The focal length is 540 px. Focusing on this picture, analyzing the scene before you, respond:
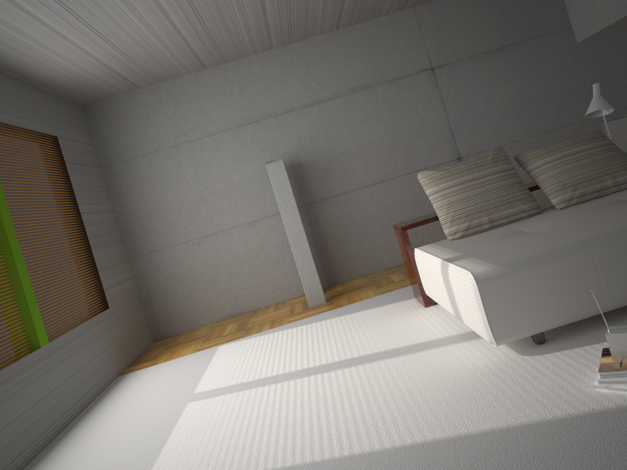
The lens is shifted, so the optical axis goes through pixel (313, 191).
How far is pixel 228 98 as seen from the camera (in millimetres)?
6960

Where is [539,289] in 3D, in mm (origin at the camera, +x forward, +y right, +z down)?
(2999, 1254, 540)

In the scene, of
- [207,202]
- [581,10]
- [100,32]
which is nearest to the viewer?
[100,32]

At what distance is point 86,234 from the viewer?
5984 millimetres

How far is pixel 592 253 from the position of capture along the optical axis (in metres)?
3.01

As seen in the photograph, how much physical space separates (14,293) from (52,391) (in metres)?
0.84

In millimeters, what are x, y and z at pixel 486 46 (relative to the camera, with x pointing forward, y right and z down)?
(7047, 2252, -1896)

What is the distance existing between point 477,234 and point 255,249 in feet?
11.2

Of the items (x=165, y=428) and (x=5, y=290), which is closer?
(x=165, y=428)

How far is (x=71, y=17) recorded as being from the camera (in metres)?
4.39

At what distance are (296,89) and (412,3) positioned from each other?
1.82 metres

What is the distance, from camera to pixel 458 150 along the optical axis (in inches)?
277

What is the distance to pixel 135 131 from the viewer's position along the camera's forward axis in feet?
22.7

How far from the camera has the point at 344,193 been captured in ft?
22.9

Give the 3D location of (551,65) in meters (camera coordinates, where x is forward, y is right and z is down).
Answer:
(7.06, 3.11, -1.64)

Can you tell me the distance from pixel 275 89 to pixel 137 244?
2655 mm

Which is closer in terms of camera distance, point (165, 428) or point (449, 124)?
point (165, 428)

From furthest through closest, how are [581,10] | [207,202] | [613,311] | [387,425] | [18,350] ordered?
[207,202]
[581,10]
[18,350]
[613,311]
[387,425]

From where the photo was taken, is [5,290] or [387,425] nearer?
[387,425]

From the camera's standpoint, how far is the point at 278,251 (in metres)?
6.95

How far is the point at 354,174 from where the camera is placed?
6988 millimetres

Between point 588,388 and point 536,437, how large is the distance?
17.3 inches

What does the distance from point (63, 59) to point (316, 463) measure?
4.43 metres
